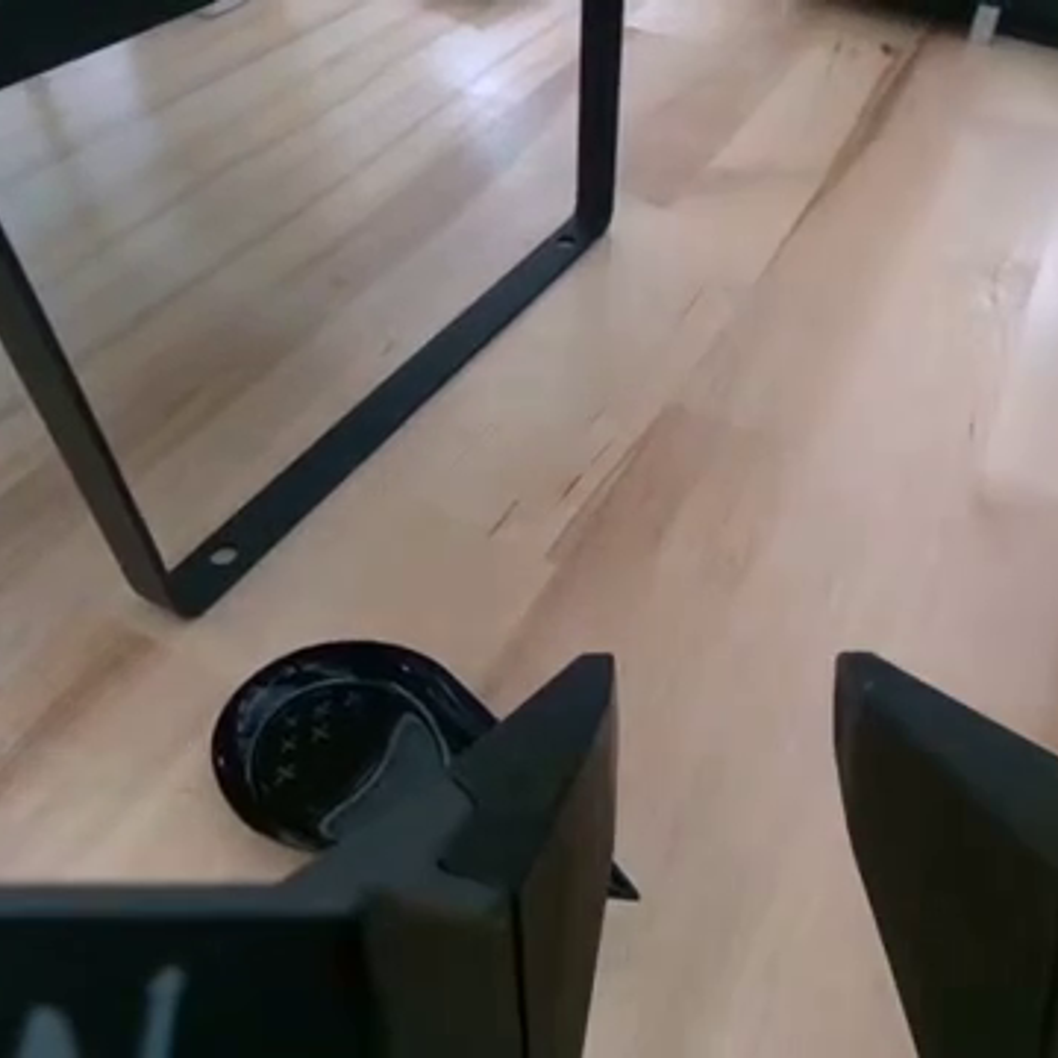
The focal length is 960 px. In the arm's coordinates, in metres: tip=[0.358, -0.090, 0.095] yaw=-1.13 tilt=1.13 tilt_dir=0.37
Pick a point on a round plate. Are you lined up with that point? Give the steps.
Round plate: at (330, 739)
Spot straight below the gripper: (624, 1008)
Gap right in the picture ≈ -0.064 m
Gap up in the picture ≈ 0.048 m
Picture right, in the arm's axes = (cos(yaw), sin(yaw)) = (cos(-1.13), sin(-1.13)) = (0.427, -0.904)
Picture up, in the arm's axes = (-sin(yaw), cos(yaw)) = (0.904, 0.427)
Move = gap right × picture right + gap up × picture up = -0.064 × (0.427, -0.904) + 0.048 × (0.904, 0.427) = (0.016, 0.078) m
New position = tip + move = (0.358, -0.090) + (0.016, 0.078) = (0.374, -0.012) m
Length of the move = √(0.016² + 0.078²) = 0.080 m
Lined up (within 0.02 m)? 0.080 ≥ 0.02, so no
